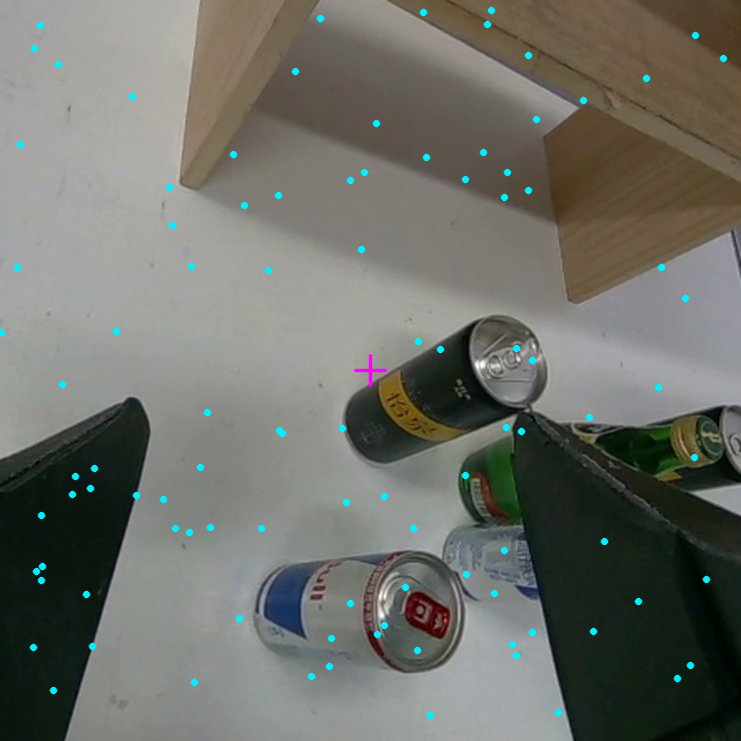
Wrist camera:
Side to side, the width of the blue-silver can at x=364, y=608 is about 1.9 inches.
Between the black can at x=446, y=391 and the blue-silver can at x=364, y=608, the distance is 4.9 inches.
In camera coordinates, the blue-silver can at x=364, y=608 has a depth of 11.4 inches.
